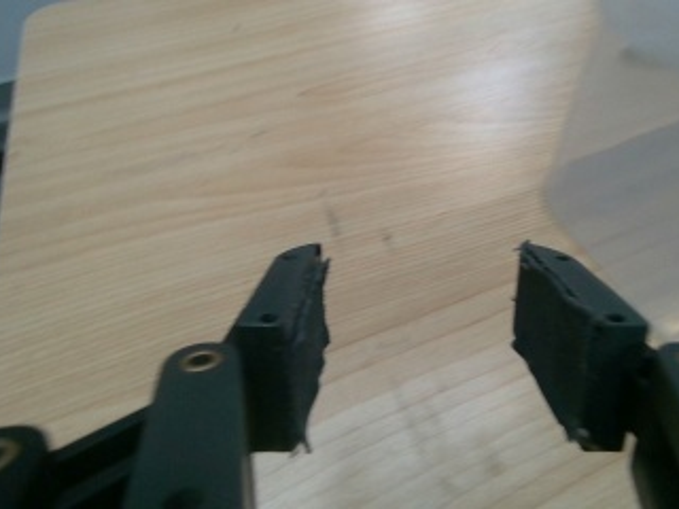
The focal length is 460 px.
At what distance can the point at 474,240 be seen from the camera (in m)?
0.20

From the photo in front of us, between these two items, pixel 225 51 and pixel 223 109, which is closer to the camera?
pixel 223 109

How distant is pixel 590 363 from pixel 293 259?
2.32 inches

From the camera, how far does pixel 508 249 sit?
0.646 feet

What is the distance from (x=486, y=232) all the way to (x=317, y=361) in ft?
0.45

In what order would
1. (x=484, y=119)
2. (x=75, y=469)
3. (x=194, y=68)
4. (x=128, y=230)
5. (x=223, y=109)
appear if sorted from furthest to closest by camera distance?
(x=194, y=68) → (x=223, y=109) → (x=484, y=119) → (x=128, y=230) → (x=75, y=469)

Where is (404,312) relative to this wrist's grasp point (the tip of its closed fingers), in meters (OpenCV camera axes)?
(0.008, 0.016, 0.072)

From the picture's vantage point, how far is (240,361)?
0.242 feet

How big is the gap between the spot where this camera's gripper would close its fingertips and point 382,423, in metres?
0.07

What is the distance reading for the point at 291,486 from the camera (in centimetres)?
15.1

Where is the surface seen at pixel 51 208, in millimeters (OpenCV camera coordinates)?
(-140, -22, 236)

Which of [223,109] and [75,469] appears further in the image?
[223,109]

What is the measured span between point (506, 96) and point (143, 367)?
9.09 inches

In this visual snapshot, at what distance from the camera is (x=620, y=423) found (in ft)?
0.24

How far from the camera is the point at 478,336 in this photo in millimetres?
175

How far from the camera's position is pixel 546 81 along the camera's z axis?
26.4 cm

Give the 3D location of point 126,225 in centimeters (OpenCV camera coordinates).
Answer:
(-10.0, -1.4, 22.5)

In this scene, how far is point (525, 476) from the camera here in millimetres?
144

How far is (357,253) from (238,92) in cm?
14.1

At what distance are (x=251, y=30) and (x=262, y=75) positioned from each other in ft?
0.18

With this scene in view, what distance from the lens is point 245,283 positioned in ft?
0.65

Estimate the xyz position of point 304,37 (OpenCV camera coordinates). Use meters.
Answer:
(-0.023, -0.147, 0.312)

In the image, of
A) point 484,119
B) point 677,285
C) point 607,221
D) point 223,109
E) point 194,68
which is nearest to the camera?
point 677,285

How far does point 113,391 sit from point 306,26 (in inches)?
10.21

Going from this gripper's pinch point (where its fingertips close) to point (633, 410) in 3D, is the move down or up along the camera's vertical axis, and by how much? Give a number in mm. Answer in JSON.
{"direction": "down", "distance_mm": 18}

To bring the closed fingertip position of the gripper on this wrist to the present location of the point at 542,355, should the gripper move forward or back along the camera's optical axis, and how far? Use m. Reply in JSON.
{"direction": "back", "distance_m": 0.025}

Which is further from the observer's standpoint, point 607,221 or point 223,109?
point 223,109
